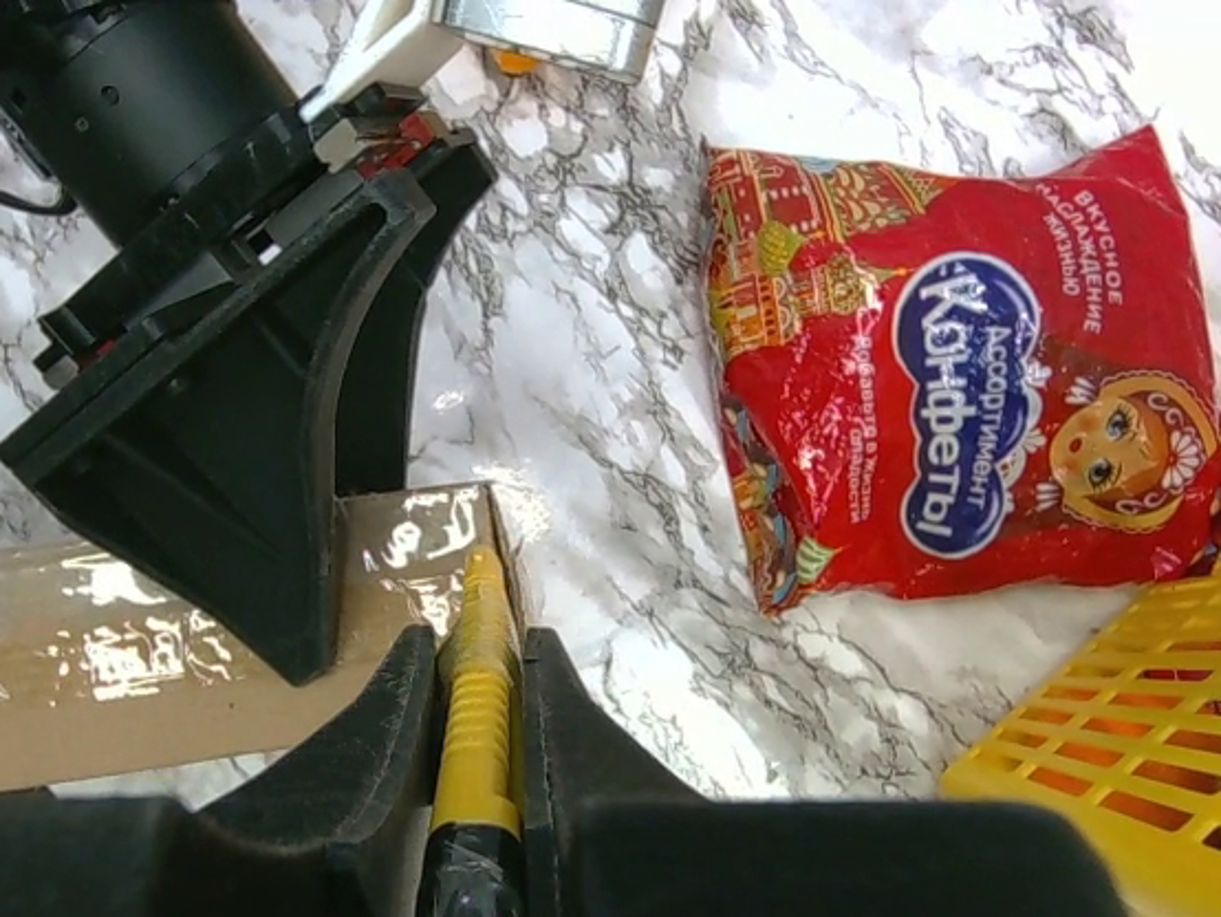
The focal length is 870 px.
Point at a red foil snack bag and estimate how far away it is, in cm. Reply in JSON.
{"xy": [968, 402], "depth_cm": 36.1}
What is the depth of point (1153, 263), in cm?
36.0
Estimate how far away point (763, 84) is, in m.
0.427
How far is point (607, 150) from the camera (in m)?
0.422
